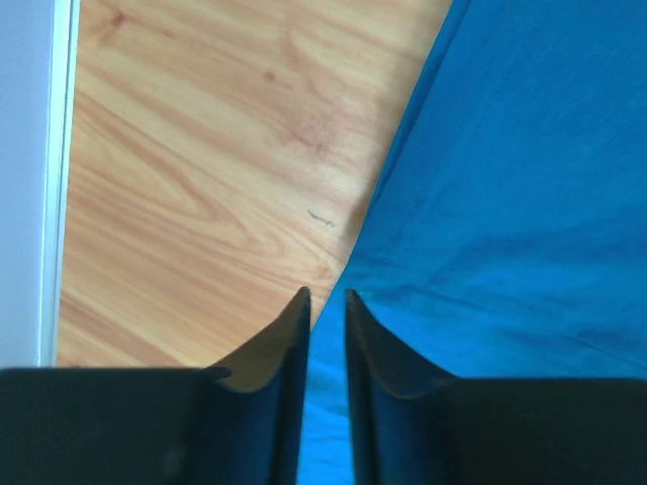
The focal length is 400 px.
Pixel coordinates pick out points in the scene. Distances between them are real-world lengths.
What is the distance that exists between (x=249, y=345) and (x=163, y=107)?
12.6cm

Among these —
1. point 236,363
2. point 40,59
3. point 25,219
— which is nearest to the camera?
point 236,363

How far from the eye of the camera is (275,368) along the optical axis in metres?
0.076

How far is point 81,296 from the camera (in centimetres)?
23.7

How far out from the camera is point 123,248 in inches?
8.31

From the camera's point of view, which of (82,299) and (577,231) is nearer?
(577,231)

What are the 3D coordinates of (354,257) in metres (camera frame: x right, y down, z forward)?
(0.011, 0.005, 0.177)

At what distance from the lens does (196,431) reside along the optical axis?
31 mm

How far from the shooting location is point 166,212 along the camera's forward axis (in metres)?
0.193

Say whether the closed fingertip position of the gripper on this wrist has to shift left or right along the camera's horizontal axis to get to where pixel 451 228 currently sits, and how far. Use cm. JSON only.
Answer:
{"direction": "right", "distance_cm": 5.0}

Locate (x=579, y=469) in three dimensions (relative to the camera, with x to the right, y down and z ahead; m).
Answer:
(0.018, 0.017, 0.029)

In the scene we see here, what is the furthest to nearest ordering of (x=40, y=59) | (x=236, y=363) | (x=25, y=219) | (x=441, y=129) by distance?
1. (x=25, y=219)
2. (x=40, y=59)
3. (x=441, y=129)
4. (x=236, y=363)

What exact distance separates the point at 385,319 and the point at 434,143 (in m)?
0.084

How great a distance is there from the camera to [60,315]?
0.251 m

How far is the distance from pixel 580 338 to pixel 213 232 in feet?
0.558

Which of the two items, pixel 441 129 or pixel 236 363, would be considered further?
pixel 441 129

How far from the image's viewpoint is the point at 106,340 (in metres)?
0.249

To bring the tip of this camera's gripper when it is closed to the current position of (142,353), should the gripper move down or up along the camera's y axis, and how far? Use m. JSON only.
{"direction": "down", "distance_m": 0.047}

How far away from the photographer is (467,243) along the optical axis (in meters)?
0.159

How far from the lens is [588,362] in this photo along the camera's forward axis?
0.168 metres

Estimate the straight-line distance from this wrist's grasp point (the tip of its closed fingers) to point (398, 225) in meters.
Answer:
0.044

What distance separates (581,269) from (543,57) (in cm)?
8.0

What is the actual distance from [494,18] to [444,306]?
0.367ft

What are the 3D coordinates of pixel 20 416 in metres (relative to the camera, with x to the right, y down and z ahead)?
(-0.025, 0.014, 0.031)

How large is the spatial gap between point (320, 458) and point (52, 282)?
0.725ft

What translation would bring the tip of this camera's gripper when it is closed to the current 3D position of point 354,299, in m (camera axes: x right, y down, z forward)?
(0.009, -0.002, -0.016)

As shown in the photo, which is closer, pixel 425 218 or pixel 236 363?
pixel 236 363
